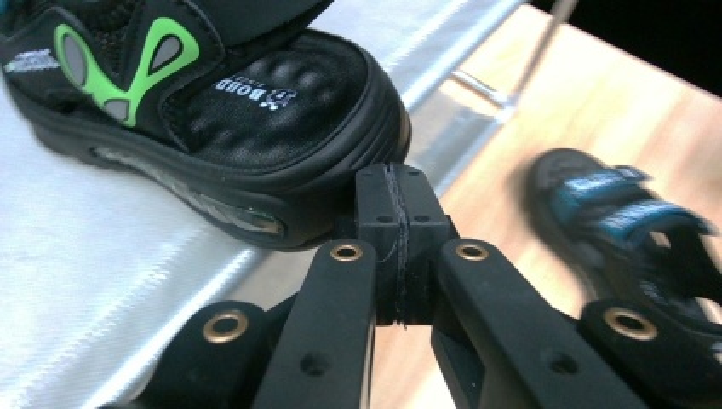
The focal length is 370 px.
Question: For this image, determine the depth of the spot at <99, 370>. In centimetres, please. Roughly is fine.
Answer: approx. 11 cm

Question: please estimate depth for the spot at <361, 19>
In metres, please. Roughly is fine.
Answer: approx. 0.18 m

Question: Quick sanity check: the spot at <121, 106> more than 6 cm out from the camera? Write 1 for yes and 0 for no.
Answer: 1

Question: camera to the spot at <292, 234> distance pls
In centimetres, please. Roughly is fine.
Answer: approx. 11 cm

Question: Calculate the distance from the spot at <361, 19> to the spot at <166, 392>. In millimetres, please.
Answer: approx. 172 mm

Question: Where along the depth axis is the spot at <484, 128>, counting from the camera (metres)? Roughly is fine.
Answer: approx. 0.37 m

